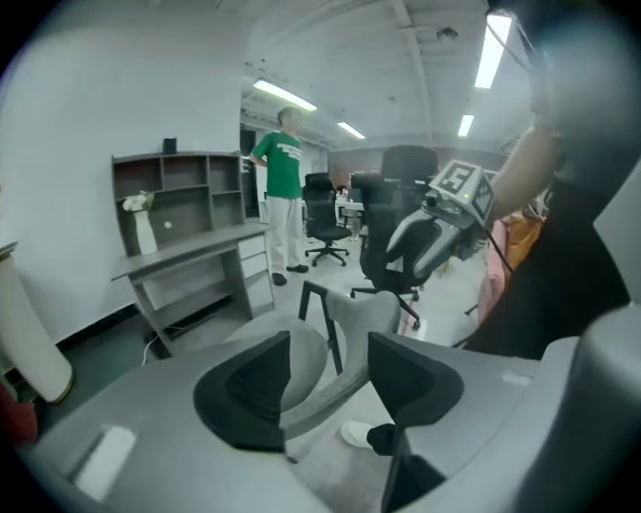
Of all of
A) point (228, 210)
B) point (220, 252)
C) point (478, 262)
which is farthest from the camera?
point (478, 262)

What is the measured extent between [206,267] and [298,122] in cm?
158.5

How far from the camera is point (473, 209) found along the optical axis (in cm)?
16.3

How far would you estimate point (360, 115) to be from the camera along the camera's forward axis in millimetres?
3263

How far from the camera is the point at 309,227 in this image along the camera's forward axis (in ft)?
6.916

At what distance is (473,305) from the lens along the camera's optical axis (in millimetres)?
1218

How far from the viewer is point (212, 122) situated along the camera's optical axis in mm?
933

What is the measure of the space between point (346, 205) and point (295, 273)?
1.673 meters

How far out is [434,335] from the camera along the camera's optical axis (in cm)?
101.8

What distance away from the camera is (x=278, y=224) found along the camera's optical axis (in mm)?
1539

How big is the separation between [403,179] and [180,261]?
4.112 feet

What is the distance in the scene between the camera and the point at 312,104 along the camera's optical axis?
216.7cm

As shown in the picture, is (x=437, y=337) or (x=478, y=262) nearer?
(x=437, y=337)

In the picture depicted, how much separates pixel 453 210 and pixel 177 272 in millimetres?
1483

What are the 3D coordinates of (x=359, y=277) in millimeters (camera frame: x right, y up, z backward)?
(455, -249, -1867)

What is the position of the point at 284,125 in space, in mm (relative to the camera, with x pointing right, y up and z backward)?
(-354, 1256, -1297)

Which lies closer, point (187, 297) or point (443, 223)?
point (443, 223)

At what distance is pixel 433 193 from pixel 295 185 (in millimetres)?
1476

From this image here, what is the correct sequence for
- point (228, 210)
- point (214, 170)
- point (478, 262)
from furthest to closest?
point (478, 262), point (228, 210), point (214, 170)

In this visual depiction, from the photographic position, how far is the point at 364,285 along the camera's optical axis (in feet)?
5.652

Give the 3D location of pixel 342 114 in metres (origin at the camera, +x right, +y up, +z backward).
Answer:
(0.503, 3.565, -3.280)

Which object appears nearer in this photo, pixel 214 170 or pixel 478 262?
pixel 214 170

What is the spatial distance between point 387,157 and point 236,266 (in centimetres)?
118.2
